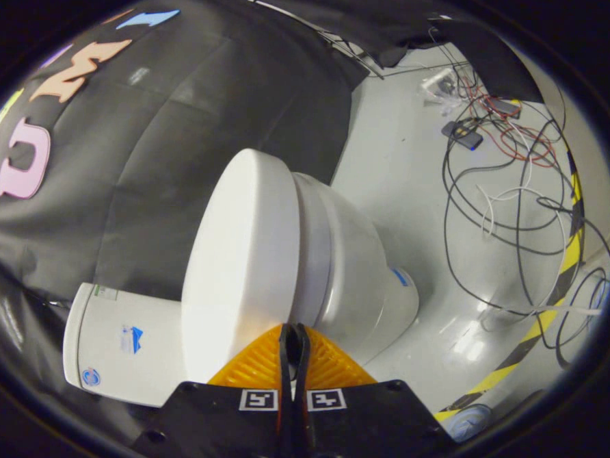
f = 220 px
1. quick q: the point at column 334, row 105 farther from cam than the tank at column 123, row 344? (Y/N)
Y
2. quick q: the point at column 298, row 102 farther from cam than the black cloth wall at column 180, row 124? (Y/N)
Y
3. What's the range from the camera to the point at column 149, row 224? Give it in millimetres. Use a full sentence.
Seen from the camera, the point at column 149, row 224 lies at a depth of 539mm.
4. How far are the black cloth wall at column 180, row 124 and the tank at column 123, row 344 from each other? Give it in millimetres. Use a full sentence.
As the crow flies, the black cloth wall at column 180, row 124 to the tank at column 123, row 344 is 629mm.
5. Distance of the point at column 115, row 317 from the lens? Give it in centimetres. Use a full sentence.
The camera sees the point at column 115, row 317 at a depth of 30.8cm.
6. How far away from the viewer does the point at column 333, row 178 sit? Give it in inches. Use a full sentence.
Along the camera's viewing axis, the point at column 333, row 178 is 30.2in out.
